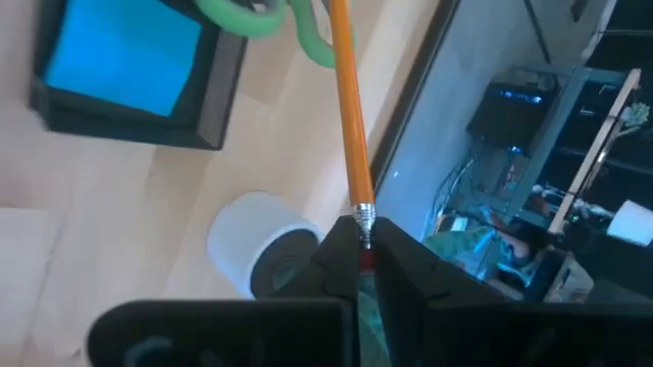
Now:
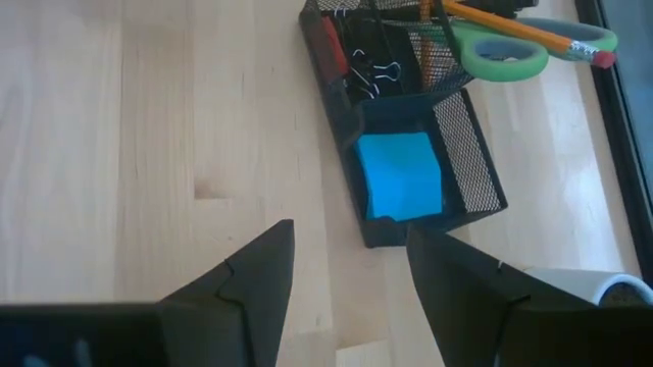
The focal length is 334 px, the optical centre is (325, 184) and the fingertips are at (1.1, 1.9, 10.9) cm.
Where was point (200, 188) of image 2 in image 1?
out of view
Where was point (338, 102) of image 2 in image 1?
out of view
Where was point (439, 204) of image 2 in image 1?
[170, 109]
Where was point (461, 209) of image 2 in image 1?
[193, 128]
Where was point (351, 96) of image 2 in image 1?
out of view
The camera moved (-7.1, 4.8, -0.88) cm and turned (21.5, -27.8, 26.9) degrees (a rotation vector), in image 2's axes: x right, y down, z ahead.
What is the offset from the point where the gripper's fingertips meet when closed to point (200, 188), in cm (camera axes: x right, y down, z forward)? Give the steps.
Same point in image 1: out of view, so can't triangulate
Depth: about 23.2 cm
Right of the camera = (x - centre x) * depth / focal length = (200 - 325) * 23.2 / 334 = -8.7 cm
Down from the camera = (y - centre y) * depth / focal length = (188 - 184) * 23.2 / 334 = 0.3 cm
Offset = (right, down, depth) - fingertips = (-8.7, 0.3, 23.2) - (1.1, 1.9, 10.9) = (-9.8, -1.6, 12.3) cm
Between the fingers? no
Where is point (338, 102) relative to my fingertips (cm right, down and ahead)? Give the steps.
Same point in image 1: out of view, so can't triangulate
Depth: about 26.2 cm
Right of the camera = (x - centre x) * depth / focal length = (338 - 325) * 26.2 / 334 = 1.0 cm
Down from the camera = (y - centre y) * depth / focal length = (102 - 184) * 26.2 / 334 = -6.4 cm
Offset = (right, down, depth) - fingertips = (1.0, -6.4, 26.2) - (1.1, 1.9, 10.9) = (-0.1, -8.3, 15.3) cm
Between the fingers? no
